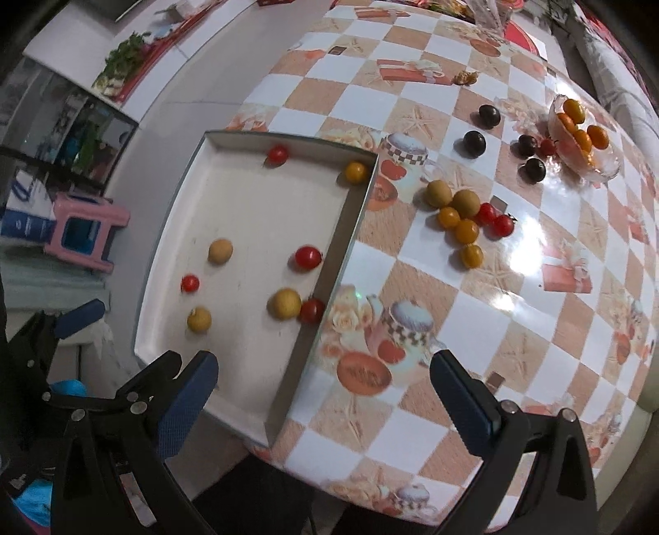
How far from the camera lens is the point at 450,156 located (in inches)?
8.73

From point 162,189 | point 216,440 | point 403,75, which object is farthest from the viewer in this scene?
point 162,189

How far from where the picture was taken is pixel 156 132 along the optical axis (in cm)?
108.0

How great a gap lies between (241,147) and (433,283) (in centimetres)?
26.5

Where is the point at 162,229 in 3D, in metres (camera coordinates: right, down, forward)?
(-0.187, -0.061, 0.248)

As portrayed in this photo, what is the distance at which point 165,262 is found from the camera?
0.268 m

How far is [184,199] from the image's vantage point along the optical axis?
0.860ft

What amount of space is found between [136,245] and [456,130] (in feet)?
4.472

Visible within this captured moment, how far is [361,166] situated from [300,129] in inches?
3.97

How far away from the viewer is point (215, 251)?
0.234 m

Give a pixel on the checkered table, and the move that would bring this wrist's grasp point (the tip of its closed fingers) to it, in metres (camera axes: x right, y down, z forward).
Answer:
(515,338), offset (0.190, 0.020, 0.066)

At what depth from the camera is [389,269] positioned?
228 millimetres

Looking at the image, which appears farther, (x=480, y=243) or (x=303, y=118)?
(x=303, y=118)

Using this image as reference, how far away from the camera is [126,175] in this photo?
1099 millimetres

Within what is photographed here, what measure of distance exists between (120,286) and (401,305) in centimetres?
141.7

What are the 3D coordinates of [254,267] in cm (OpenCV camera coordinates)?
(-7.0, -1.4, 24.9)

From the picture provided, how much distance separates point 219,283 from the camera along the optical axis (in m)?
0.255

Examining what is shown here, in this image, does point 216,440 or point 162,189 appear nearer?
point 216,440
